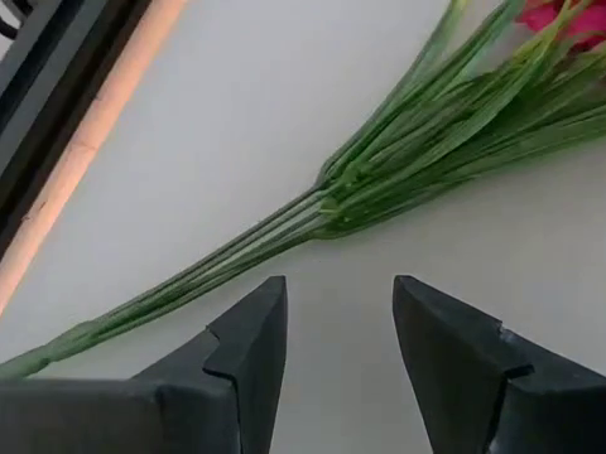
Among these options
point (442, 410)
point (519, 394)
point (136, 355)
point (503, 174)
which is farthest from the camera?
point (503, 174)

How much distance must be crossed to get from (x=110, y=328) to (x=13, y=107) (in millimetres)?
73

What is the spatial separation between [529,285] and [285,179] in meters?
0.09

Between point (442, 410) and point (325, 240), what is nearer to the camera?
point (442, 410)

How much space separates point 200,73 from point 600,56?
13.1 centimetres

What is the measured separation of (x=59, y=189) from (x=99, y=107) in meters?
0.03

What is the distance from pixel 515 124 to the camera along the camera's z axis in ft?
0.43

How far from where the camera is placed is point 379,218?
0.433ft

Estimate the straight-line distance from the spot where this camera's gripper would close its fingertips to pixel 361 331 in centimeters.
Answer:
2.4

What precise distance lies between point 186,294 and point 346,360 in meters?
0.05

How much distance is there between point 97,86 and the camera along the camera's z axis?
0.439ft

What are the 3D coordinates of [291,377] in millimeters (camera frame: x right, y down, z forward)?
(-4, 46, 123)

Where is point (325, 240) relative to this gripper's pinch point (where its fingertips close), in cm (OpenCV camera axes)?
(-0.3, -1.6, 2.3)

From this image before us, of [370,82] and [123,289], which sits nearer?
[123,289]

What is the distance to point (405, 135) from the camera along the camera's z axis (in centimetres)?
12.9

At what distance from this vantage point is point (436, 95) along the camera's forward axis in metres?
0.13

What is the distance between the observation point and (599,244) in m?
0.14

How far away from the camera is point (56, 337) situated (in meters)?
0.12

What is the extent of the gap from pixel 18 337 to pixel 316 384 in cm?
8.9

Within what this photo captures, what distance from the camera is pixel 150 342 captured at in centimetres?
12.2

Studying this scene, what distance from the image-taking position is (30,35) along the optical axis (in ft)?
0.41

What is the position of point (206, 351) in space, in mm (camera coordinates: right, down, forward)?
(-16, 20, 67)

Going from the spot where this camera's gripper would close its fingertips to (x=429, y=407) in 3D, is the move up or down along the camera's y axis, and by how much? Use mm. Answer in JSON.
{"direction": "down", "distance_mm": 19}

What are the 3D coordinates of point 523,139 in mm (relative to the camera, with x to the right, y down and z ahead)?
(71, -28, 131)

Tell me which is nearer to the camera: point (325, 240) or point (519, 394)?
point (519, 394)

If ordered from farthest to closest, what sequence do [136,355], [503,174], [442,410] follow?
1. [503,174]
2. [136,355]
3. [442,410]

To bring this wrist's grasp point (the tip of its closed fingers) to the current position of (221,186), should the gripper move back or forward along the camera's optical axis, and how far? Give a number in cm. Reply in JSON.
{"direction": "forward", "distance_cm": 2.3}
